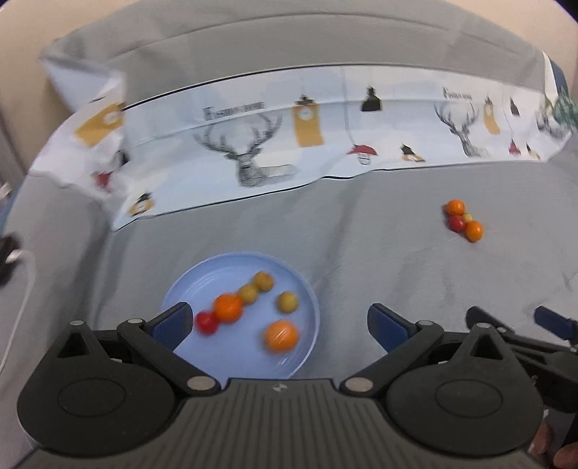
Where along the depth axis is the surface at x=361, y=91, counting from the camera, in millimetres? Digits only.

540

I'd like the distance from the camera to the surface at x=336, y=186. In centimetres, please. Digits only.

49.2

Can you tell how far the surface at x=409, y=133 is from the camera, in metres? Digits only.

0.605

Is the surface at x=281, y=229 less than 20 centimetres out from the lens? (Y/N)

N.

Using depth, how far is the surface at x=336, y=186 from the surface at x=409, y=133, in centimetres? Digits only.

31.4

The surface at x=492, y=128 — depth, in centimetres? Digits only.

59.7

